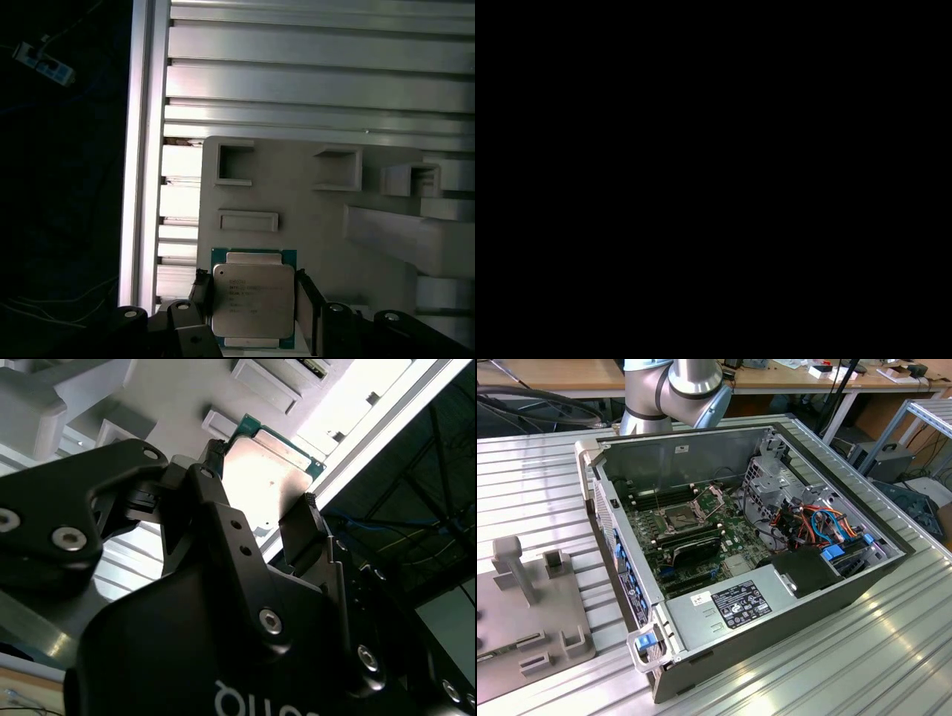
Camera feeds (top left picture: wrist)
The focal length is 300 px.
Q: What's the camera depth reading for the cpu near (252,305)? Use centimetres. Tell me briefly.
A: About 15.0 cm from the camera.
Q: How far is the spot at pixel (77,255) to the plate near (311,230)? Use centimetres. Tell me briefly.
A: About 112.2 cm.
Q: Which object, the spot at pixel (301,52) or the spot at pixel (77,255), has more distance to the camera? Tell me briefly.
A: the spot at pixel (77,255)
Q: Distance from camera to the spot at pixel (455,126): does it exceed 10 cm? (Y/N)
A: Y
Q: Can you tell how far the plate near (311,230) is from the camera? Use centimetres. Tell me briefly.
A: Close to 28.7 cm.
